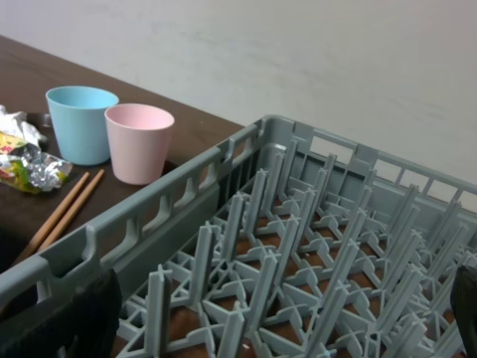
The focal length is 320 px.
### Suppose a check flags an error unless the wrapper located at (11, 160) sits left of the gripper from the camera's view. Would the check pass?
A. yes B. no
A

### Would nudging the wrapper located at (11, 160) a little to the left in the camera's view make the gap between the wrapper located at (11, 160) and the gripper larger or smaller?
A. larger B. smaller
A

